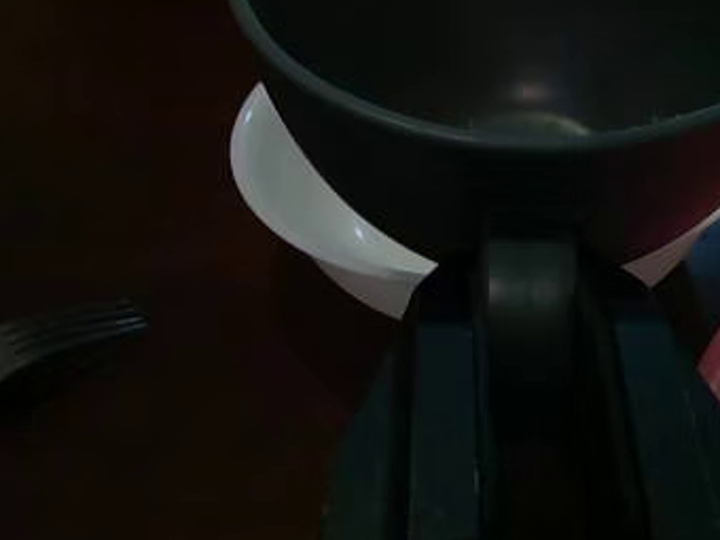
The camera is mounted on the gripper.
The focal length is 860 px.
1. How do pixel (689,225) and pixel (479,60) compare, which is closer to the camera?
Pixel (689,225)
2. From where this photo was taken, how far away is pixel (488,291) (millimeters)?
~92 mm
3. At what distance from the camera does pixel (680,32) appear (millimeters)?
~150 mm
